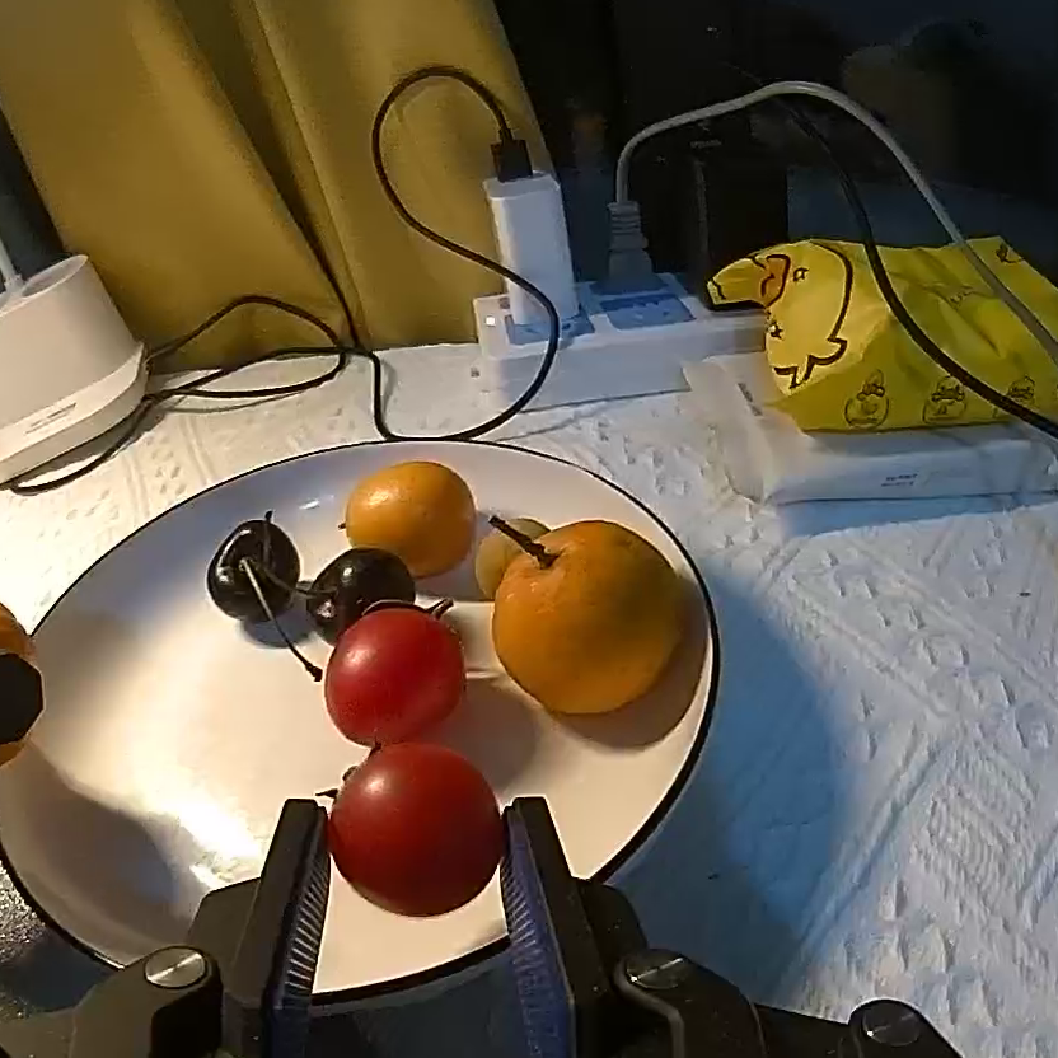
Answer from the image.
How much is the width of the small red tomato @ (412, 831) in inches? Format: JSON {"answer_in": 1.0}
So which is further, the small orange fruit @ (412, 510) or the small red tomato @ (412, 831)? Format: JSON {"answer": "small orange fruit"}
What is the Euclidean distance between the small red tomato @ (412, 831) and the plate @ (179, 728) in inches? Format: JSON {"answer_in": 4.3}
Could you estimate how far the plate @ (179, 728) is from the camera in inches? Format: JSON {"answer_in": 7.9}
